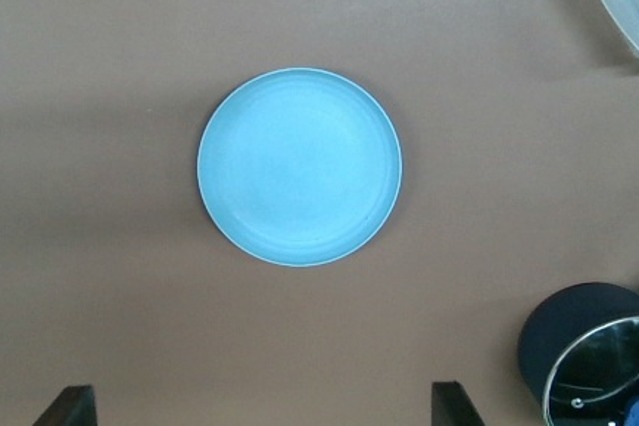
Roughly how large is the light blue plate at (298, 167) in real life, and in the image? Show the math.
Real span ≈ 20.6 cm
Opposite edges: (196, 167), (402, 167)
Apparent span = 402 − 196 = 206 px
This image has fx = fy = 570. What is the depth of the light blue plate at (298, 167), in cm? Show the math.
Distance from the camera = focal length × real span / apparent span = 570 × 20.6 / 206 = 57.0 cm
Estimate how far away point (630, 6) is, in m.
0.487
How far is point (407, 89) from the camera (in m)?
0.567
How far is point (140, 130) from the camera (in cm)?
57.3
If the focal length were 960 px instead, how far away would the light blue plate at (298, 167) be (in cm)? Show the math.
Distance from the camera = focal length × real span / apparent span = 960 × 20.6 / 206 = 96.0 cm
